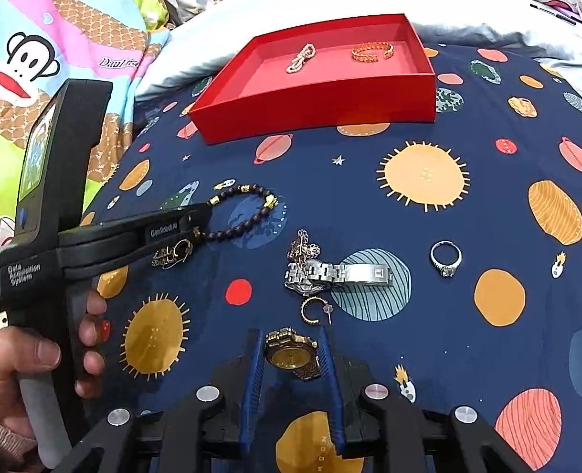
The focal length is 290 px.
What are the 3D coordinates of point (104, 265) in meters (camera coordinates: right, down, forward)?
(-0.081, 0.011, 0.110)

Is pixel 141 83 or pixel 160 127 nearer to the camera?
pixel 160 127

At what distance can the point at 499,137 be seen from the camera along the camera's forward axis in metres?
0.203

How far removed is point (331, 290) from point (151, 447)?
0.136m

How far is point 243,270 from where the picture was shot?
0.206 meters

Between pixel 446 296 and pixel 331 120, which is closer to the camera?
pixel 446 296

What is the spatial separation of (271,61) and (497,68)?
33.7 centimetres

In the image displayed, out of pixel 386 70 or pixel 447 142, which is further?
pixel 386 70

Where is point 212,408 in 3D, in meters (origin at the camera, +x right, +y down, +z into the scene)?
(-0.021, 0.045, 0.066)

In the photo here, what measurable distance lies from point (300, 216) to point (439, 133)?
14.3cm

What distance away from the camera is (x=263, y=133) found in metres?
0.289

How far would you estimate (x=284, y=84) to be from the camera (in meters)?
0.352

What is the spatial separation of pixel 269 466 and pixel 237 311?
0.100 meters

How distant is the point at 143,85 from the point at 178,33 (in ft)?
1.454

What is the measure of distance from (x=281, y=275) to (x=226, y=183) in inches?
4.61

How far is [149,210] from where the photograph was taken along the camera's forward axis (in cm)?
28.8

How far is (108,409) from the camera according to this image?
17.0 cm

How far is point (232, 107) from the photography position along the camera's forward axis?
0.871 ft

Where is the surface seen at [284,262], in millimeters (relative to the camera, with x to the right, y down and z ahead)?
(-4, 17, 199)

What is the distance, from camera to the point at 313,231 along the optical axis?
20.6cm

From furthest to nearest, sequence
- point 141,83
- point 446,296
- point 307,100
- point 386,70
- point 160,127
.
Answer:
point 141,83 → point 160,127 → point 386,70 → point 307,100 → point 446,296

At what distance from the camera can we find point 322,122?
0.264 metres

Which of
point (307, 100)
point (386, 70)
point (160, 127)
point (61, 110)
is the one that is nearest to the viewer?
point (61, 110)
